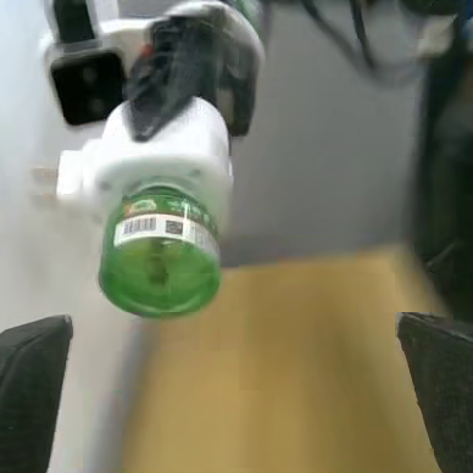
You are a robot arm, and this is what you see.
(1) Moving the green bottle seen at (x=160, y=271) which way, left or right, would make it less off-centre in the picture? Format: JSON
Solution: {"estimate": "right"}
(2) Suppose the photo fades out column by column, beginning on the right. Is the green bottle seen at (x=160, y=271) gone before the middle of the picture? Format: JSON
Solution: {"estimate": "no"}
